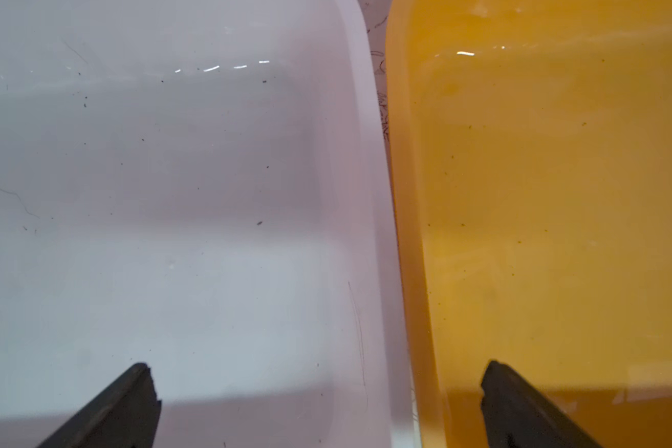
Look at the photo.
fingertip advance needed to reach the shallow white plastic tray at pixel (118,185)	10.9 centimetres
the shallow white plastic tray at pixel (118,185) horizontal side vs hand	left
